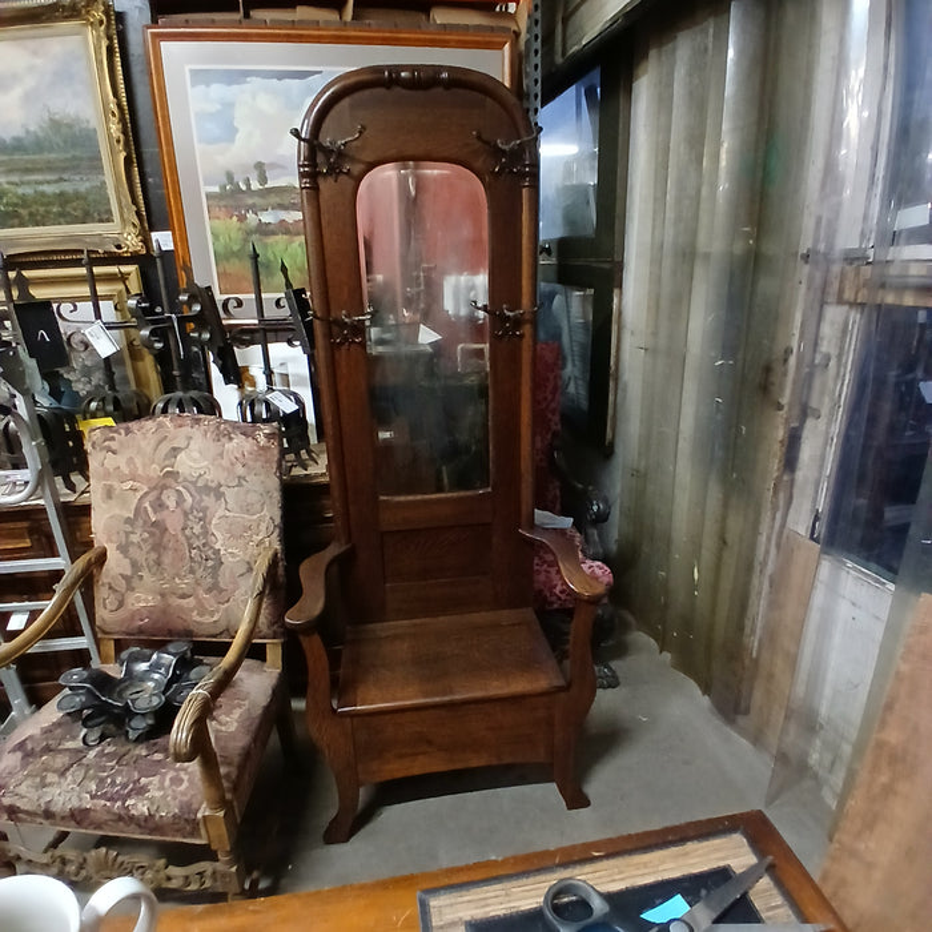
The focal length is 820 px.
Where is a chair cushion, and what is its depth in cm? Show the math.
Pixel: (183, 523)
Endpoints: (177, 638), (191, 417)
Size in pixels = √((191 - 177)² + (638 - 417)²) = 221 px
Actual size ≈ 57.0 cm
Depth = focal length × actual size / size in pixels = 820 × 57.0 / 221 = 211.5 cm
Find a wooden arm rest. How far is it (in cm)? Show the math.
Pixel: (223, 673)
Endpoints: (177, 760), (276, 550)
Size in pixels = √((276 - 177)² + (760 - 550)²) = 232 px
Actual size ≈ 48.2 cm
Depth = focal length × actual size / size in pixels = 820 × 48.2 / 232 = 170.4 cm
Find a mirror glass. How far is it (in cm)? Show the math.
Pixel: (426, 325)
Endpoints: (418, 163), (434, 493)
Size in pixels = √((434 - 418)² + (493 - 163)²) = 330 px
Actual size ≈ 86.6 cm
Depth = focal length × actual size / size in pixels = 820 × 86.6 / 330 = 215.2 cm
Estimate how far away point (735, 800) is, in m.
2.20
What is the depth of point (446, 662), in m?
2.15
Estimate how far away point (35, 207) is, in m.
2.39
